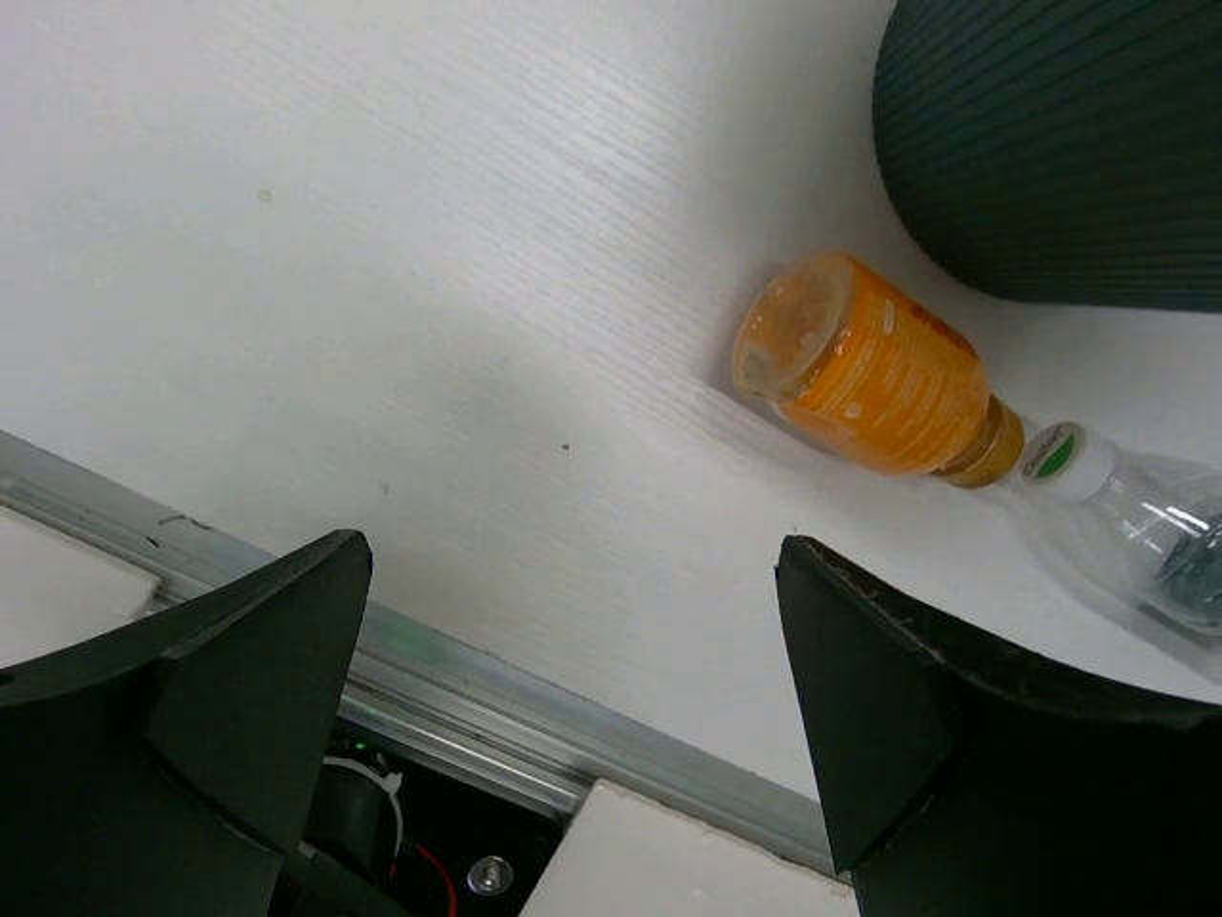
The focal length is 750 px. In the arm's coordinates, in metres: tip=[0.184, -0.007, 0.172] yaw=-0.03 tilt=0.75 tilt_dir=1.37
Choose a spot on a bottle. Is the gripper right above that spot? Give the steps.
Bottle: pixel (850, 362)
Spot straight below the gripper: (522, 447)
Offset right in the picture ≈ 0.104 m
Offset up in the picture ≈ 0.036 m
Picture right, in the arm's axes = (cos(yaw), sin(yaw)) = (cos(-0.03), sin(-0.03)) = (1.000, -0.030)
Picture up, in the arm's axes = (-sin(yaw), cos(yaw)) = (0.030, 1.000)
Move = offset right × picture right + offset up × picture up = 0.104 × (1.000, -0.030) + 0.036 × (0.030, 1.000) = (0.105, 0.033) m
Goal = tip + move = (0.184, -0.007) + (0.105, 0.033) = (0.289, 0.026) m
Distance to move = √(0.105² + 0.033²) = 0.110 m
Lined up (within 0.02 m)? 0.110 ≥ 0.02, so no
